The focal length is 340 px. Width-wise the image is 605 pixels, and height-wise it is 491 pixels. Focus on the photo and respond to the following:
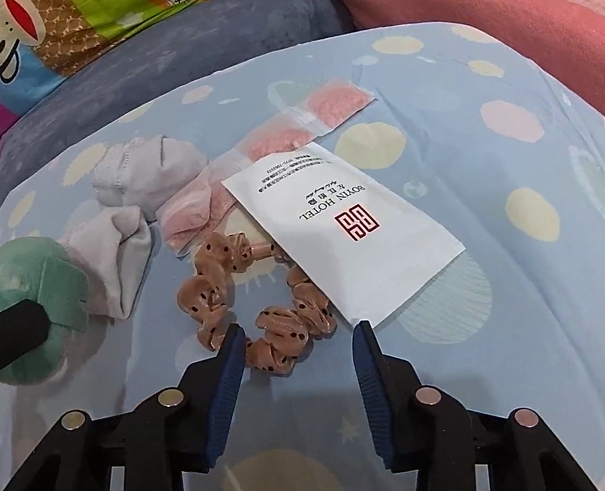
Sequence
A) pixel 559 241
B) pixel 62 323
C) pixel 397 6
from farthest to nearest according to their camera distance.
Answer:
pixel 397 6
pixel 559 241
pixel 62 323

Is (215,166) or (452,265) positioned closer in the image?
(452,265)

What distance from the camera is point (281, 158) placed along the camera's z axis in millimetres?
180

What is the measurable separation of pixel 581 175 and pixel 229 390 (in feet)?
0.721

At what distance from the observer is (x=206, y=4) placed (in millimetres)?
647

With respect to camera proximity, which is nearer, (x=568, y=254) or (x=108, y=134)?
(x=568, y=254)

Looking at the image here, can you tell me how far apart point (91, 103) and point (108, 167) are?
0.332 m

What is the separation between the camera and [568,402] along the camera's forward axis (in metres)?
0.095

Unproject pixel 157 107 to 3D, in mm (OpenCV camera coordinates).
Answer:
(-150, -143, 305)

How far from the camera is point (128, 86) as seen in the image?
410mm

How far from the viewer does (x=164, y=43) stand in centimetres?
51.4

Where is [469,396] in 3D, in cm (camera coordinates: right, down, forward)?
(6.5, 5.9, 11.0)

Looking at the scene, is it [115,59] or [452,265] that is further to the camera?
[115,59]

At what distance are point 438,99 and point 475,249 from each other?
12.7 centimetres

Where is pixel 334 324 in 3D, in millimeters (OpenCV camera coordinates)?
(13, 32, 135)

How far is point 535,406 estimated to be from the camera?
0.099 m

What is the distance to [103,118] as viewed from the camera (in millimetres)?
387

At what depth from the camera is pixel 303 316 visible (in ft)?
0.432

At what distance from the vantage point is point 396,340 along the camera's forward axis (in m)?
0.130

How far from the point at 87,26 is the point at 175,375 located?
80.9cm

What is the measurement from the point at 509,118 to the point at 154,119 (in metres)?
0.306

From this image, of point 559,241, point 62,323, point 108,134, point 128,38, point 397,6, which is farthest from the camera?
point 128,38

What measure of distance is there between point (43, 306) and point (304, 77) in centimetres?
25.2
